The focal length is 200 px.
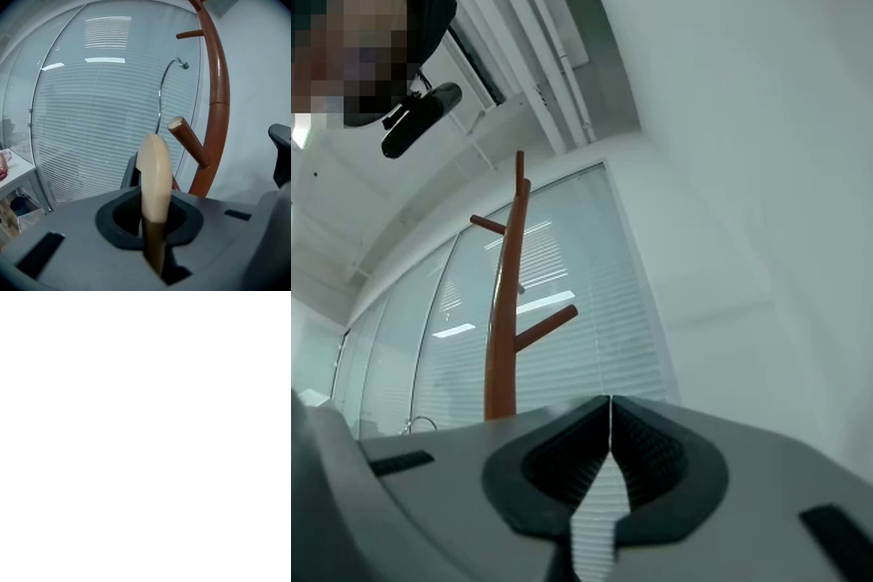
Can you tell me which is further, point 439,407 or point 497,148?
point 497,148

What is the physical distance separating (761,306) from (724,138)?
40.9 cm

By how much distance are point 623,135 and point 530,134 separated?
0.89 m

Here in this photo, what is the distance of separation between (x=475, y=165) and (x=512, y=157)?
36.3cm

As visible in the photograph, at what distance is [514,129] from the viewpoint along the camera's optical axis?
1.40 meters

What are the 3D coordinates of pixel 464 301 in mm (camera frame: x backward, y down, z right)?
(-742, 35, -465)

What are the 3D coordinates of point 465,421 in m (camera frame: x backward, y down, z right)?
(-0.475, 0.366, -0.345)

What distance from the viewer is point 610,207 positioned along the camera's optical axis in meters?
0.71

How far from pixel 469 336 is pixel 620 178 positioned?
2.757 feet

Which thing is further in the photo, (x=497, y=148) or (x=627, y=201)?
(x=497, y=148)

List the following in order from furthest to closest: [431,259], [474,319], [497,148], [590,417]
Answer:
[497,148], [431,259], [474,319], [590,417]

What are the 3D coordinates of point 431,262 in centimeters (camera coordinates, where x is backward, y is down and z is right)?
(-111.4, -18.0, -94.1)

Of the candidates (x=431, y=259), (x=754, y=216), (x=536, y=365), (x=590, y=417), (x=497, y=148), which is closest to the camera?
(x=590, y=417)

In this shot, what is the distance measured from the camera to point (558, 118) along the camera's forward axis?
3.436ft

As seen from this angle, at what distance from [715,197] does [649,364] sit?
1.646 ft

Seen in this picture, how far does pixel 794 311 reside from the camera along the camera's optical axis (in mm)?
255

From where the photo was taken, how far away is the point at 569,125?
1.03 meters

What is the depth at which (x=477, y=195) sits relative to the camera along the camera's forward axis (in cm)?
138.7

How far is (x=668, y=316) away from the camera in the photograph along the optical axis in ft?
1.39

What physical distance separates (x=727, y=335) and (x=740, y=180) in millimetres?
358

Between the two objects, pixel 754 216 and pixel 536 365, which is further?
pixel 536 365

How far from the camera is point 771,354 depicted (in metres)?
0.28

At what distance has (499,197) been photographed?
45.37 inches
